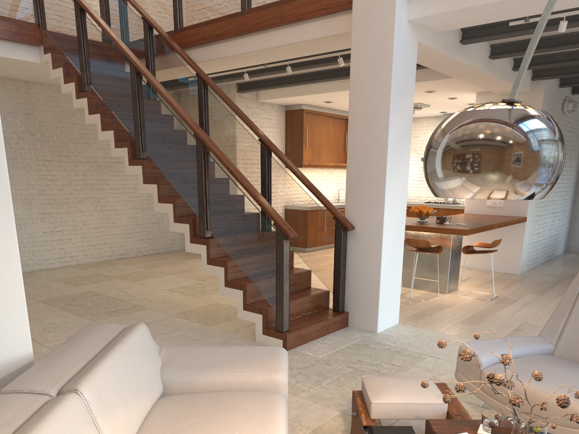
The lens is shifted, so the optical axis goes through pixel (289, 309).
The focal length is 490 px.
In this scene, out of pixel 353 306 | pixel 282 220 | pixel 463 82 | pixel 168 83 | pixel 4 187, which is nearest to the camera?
pixel 4 187

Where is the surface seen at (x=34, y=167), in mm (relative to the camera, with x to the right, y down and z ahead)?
(-3979, -2208, 7701)

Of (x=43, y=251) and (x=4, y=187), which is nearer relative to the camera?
(x=4, y=187)

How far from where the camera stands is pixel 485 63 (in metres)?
5.85

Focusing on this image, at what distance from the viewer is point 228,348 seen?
298cm

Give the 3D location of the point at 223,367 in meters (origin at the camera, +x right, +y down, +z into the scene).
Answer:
(-0.37, 0.33, 2.77)

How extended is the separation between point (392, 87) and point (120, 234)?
6177 mm

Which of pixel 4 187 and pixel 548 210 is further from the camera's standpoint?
pixel 548 210

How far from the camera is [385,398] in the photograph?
8.51 feet

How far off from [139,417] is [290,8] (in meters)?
4.58

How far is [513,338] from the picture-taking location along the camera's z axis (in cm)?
326

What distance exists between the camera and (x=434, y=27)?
15.0 feet

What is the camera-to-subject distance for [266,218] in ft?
14.3

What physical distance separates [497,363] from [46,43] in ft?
21.0

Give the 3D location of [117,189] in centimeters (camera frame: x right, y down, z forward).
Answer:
(-308, -214, 883)

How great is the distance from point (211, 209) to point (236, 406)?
280cm

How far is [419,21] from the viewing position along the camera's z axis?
440 centimetres

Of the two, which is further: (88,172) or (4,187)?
(88,172)

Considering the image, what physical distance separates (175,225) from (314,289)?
1.60m

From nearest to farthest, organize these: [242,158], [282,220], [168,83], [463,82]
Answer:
[282,220]
[242,158]
[168,83]
[463,82]

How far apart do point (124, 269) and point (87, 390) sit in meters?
6.59

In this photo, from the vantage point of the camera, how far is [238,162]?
5.64 meters

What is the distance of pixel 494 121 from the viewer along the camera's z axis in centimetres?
106
